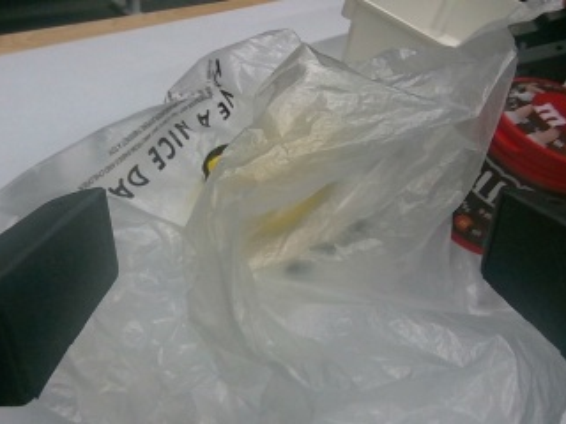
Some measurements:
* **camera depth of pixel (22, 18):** 60 inches.
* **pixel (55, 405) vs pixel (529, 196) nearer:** Pixel (529, 196).
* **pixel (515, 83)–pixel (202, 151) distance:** 7 inches.
